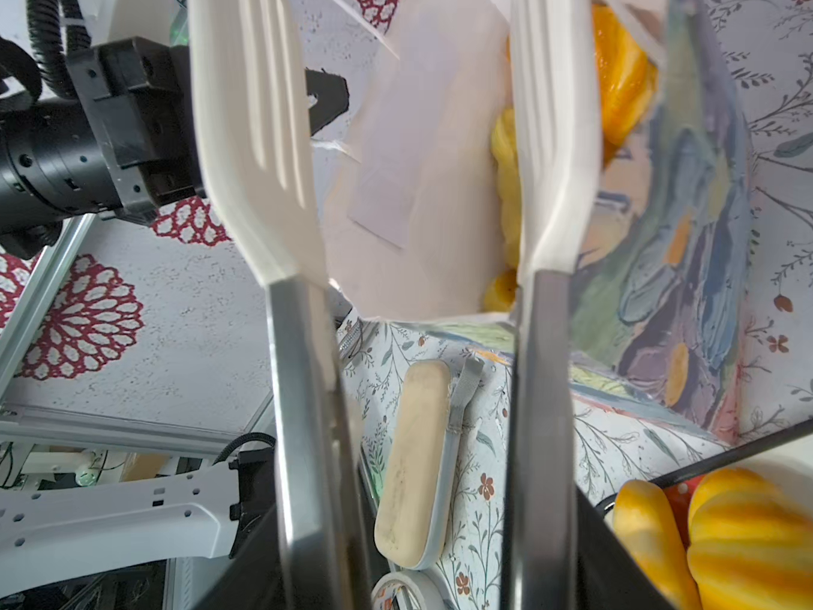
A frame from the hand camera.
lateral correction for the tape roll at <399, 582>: Left
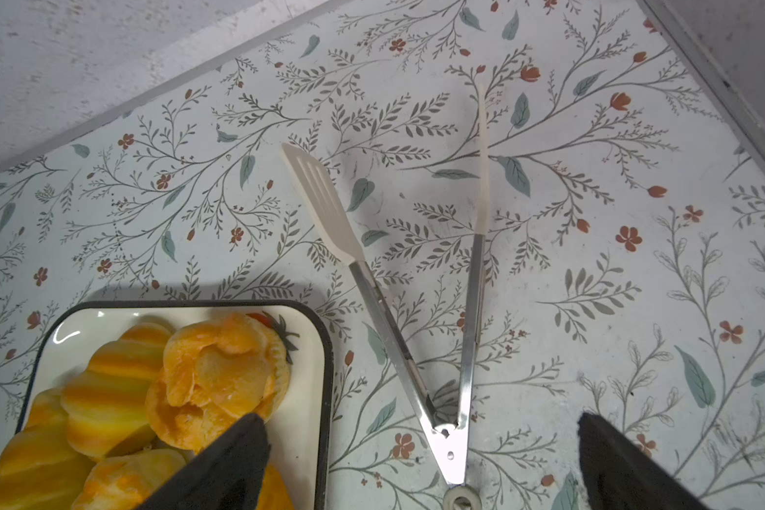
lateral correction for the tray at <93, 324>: Left
